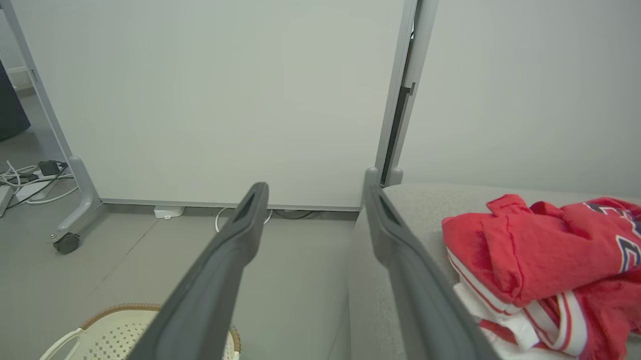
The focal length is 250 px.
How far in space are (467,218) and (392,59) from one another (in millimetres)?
475

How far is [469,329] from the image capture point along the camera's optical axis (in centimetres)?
5.4

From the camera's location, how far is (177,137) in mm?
716

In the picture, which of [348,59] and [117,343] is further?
[348,59]

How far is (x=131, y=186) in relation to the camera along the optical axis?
0.806 m

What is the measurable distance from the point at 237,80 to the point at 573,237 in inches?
27.07

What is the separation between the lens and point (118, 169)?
771 mm

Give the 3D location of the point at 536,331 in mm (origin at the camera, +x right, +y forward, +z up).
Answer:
(202, 212, -143)

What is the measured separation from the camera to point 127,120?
0.688m

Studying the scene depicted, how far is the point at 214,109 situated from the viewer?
674mm

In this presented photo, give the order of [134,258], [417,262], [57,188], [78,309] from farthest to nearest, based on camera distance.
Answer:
[57,188]
[134,258]
[78,309]
[417,262]

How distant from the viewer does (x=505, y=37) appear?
1.868 ft

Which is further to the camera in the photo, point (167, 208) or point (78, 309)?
point (167, 208)

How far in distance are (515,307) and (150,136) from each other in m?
0.874

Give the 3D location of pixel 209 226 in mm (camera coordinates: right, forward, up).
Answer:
(-381, 849, -171)

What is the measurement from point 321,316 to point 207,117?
61.5 cm

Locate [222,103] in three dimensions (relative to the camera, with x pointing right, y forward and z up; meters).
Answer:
(-0.263, 0.667, 0.204)

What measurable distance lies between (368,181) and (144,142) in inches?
27.47

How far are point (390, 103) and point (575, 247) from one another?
548 millimetres

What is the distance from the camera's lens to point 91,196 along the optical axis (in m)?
0.806

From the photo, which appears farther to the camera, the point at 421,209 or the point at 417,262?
the point at 421,209

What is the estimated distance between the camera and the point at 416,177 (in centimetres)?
79.5

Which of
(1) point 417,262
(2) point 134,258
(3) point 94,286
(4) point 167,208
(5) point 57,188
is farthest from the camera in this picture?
(5) point 57,188
